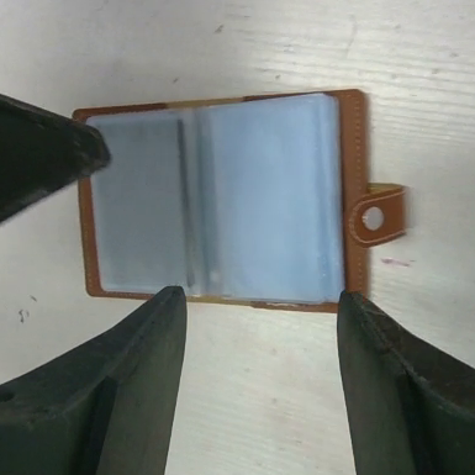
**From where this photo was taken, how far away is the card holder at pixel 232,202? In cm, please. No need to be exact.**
approx. 26 cm

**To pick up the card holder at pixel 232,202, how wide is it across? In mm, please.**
approx. 100 mm

